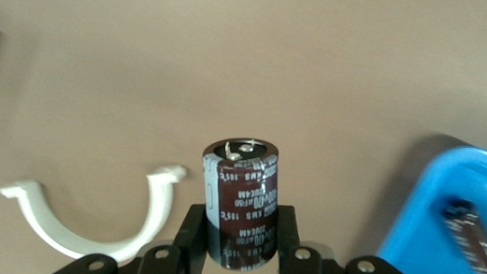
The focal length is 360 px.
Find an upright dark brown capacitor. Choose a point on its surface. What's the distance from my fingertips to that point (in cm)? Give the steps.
Where the fingertips would meet: pixel (241, 238), depth: about 16.4 cm
Upright dark brown capacitor: pixel (242, 181), depth: about 13.5 cm
Ahead = object depth - fingertip depth = 13.5 - 16.4 = -2.9 cm
Right of the fingertips: about 0.2 cm
Down from the fingertips: about -3.2 cm
Straight-line distance = sqrt(ahead^2 + right^2 + down^2) = sqrt((-2.9)^2 + 0.2^2 + (-3.2)^2) = 4.3 cm
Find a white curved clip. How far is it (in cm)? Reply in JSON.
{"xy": [98, 245], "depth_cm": 39.9}
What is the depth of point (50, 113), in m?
0.385
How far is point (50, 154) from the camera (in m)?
0.394
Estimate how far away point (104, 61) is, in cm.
36.7
